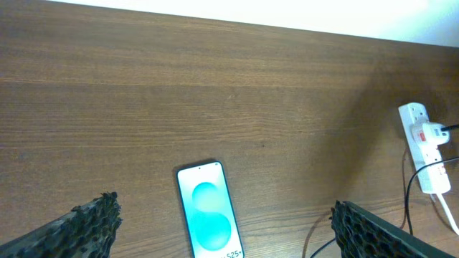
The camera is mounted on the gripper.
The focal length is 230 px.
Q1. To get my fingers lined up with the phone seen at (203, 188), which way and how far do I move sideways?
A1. That's 0.041 m left.

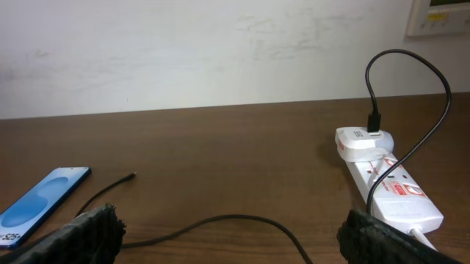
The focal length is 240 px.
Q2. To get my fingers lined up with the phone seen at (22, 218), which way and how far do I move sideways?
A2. That's 0.299 m left.

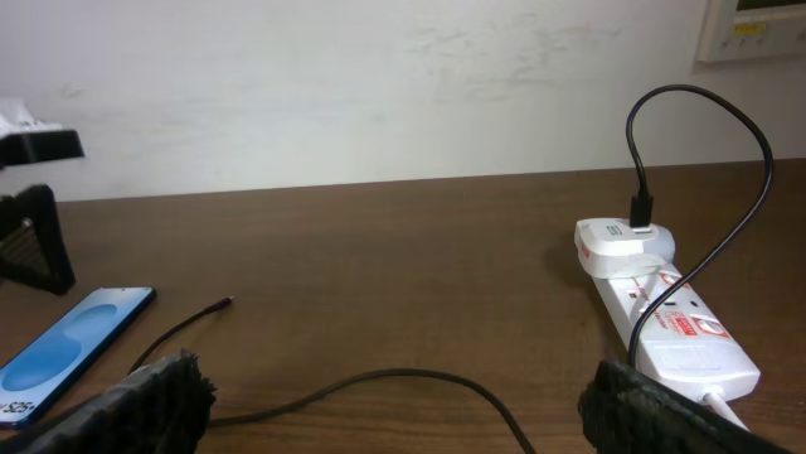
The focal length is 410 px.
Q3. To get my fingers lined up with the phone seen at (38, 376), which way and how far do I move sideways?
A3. That's 0.299 m left.

